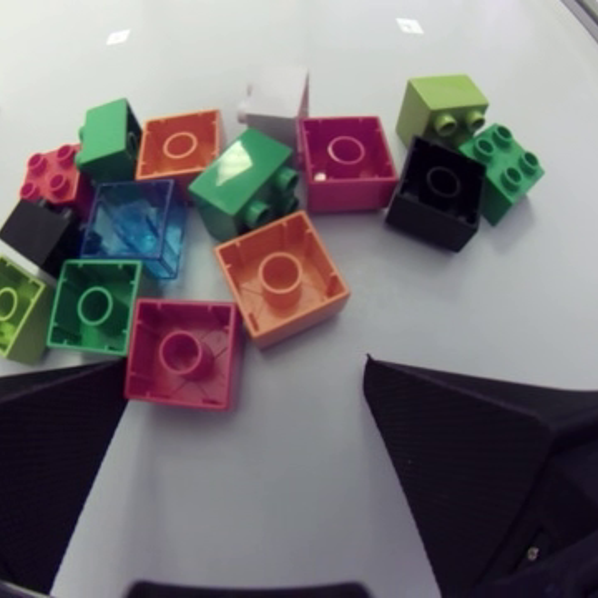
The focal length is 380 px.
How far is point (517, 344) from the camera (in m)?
0.114
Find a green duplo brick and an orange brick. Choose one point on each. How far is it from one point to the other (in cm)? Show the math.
Green duplo brick: pixel (241, 191), depth ≈ 11.4 cm
Orange brick: pixel (301, 279), depth ≈ 11.3 cm
Offset across the image ≈ 3.3 cm
Depth offset = 11.4 - 11.3 = 0.1 cm
Total distance = √(offset across the image² + depth offset²) = √(3.3² + 0.1²) = 3.3 cm
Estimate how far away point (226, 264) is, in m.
0.119
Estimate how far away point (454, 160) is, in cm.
12.2
